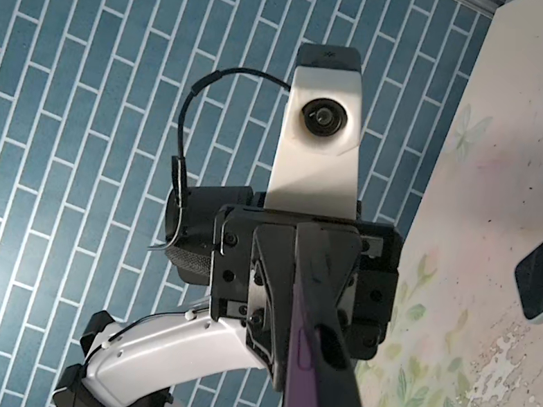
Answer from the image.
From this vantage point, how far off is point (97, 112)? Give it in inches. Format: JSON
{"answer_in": 31.4}
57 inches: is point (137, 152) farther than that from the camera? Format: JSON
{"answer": false}
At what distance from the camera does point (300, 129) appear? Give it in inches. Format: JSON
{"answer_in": 8.2}
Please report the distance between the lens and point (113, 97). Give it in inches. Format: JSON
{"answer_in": 31.4}
